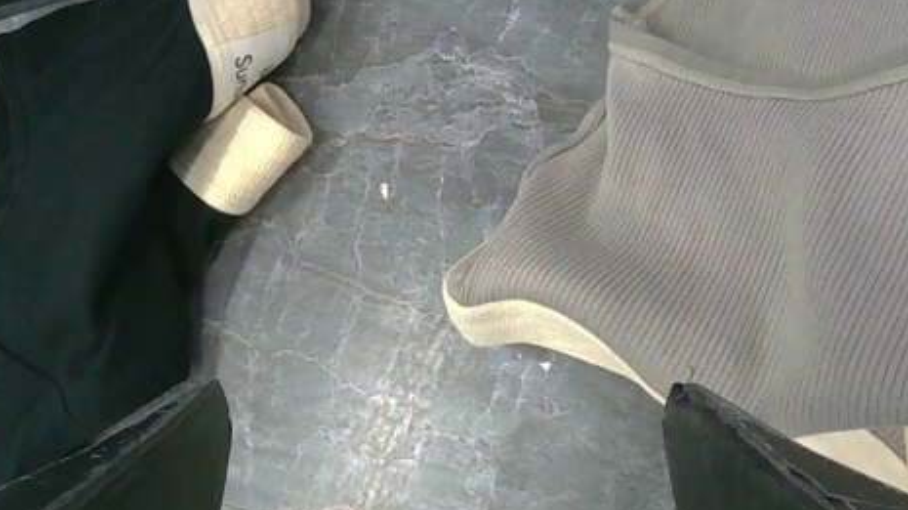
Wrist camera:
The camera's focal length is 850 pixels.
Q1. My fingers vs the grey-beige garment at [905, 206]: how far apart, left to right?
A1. 9.5 centimetres right

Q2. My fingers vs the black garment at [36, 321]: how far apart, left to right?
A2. 13.4 centimetres left

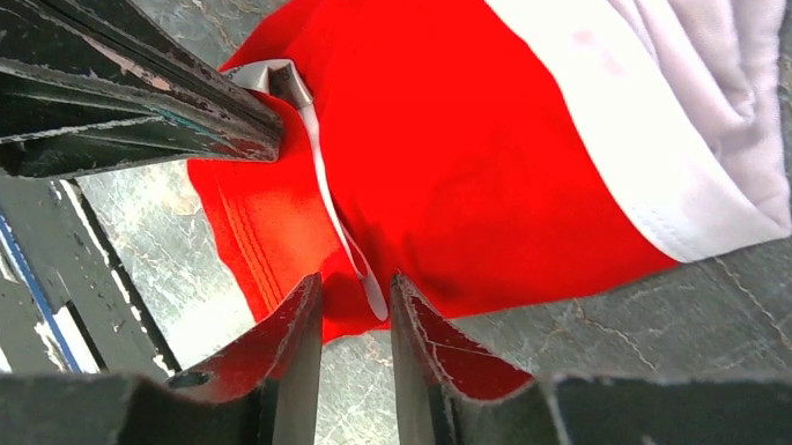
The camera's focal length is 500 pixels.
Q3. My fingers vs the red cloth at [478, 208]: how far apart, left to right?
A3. 3.3 centimetres right

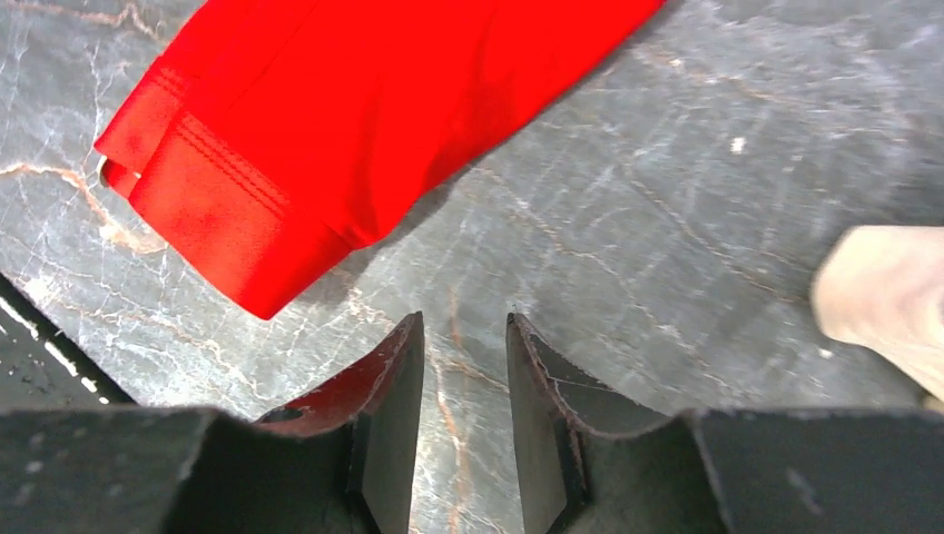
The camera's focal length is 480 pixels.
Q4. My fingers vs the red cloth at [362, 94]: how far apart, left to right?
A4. 3.1 centimetres left

